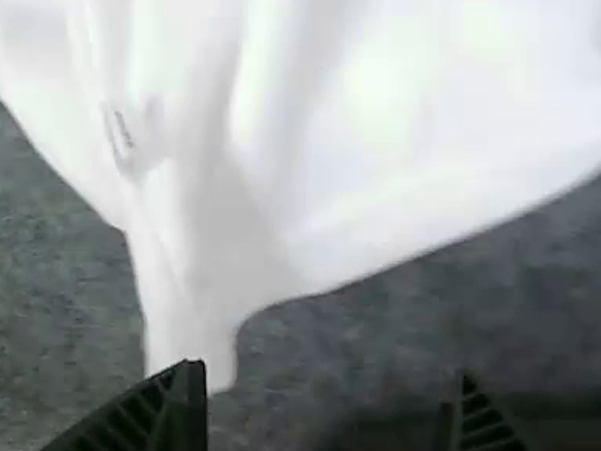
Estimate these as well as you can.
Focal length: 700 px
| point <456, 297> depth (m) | 0.207 |
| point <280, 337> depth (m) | 0.216 |
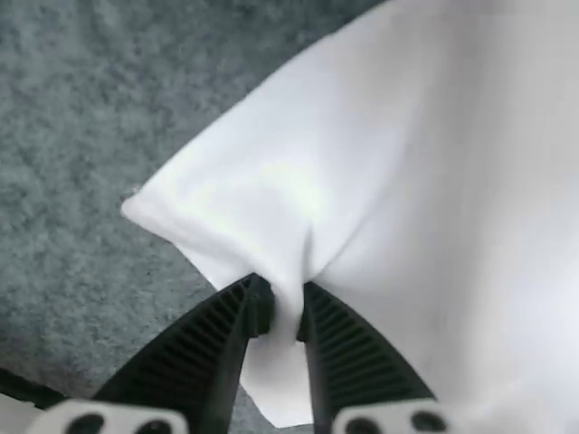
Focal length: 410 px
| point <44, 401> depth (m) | 0.161 |
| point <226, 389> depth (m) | 0.093 |
